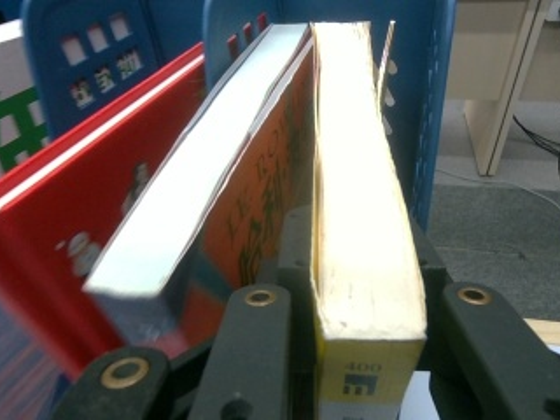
[request] How far is it from pixel [457, 396] over to pixel [74, 203]? Use m.
[reply] I'd say 0.102m.
[request] How far is it from pixel [146, 198] over to pixel [527, 27]? Use m.
[reply] I'd say 1.400m.
[request] How far is it from pixel [293, 53] over to pixel [72, 289]? Use m.
[reply] I'd say 0.114m.
[request] Check which of pixel [72, 289] and pixel [18, 125] is farther from the camera.
[reply] Pixel [18, 125], it's more distant.
[request] pixel [74, 203] or pixel [293, 53] nearer to camera
[reply] The closer one is pixel [74, 203].
[request] What is the distance between the camera and pixel [527, 27]? Use m.
[reply] Pixel [527, 27] sits about 1.103m away.
[request] Which is at a greater distance from the camera, pixel [457, 396] or pixel [146, 198]?
[reply] Pixel [146, 198] is farther.
